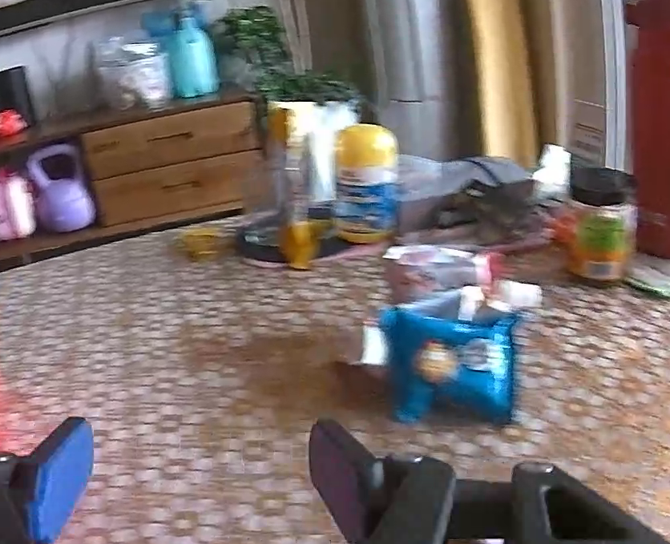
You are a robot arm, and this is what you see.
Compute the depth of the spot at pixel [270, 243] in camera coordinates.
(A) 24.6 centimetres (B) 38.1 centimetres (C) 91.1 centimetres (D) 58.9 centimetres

D

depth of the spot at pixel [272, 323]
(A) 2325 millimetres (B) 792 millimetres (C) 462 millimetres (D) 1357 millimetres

C

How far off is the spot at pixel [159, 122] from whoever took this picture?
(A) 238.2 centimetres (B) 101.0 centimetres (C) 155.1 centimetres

C

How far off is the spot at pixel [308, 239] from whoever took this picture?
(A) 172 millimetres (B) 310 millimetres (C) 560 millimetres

C

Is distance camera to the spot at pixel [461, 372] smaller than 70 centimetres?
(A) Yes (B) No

A

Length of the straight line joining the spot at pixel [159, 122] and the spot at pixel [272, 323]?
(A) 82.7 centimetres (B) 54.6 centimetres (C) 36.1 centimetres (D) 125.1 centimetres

D

